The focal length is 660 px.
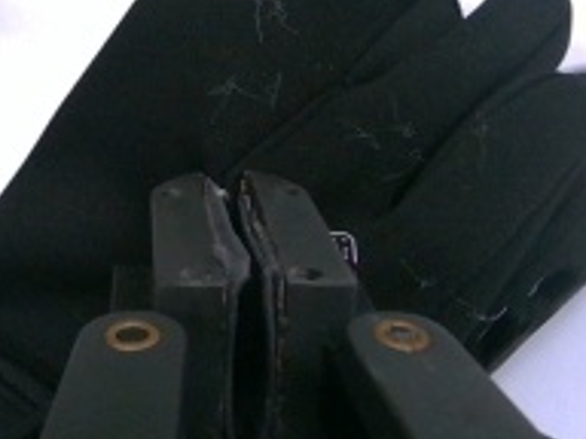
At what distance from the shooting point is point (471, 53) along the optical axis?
0.17m

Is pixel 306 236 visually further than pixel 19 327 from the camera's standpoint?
No

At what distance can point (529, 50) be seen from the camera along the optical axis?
0.17 metres

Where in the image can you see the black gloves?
(108, 160)

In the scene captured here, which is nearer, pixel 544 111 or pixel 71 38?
pixel 544 111

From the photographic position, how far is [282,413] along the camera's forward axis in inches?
3.25

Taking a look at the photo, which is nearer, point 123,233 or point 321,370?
point 321,370

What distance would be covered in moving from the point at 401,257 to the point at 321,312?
0.182ft

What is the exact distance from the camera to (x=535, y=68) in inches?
6.73

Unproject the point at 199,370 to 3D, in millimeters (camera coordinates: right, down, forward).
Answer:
(-12, 19, 81)

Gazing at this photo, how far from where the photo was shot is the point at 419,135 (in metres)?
0.15

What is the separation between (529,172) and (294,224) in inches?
2.85

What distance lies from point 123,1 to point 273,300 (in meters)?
0.17

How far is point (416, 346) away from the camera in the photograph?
0.07 meters

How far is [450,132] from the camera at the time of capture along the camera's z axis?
15.5 centimetres

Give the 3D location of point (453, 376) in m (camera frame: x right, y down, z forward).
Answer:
(0.015, 0.015, 0.070)

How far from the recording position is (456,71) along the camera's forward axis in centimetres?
16.0

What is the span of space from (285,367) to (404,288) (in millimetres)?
53
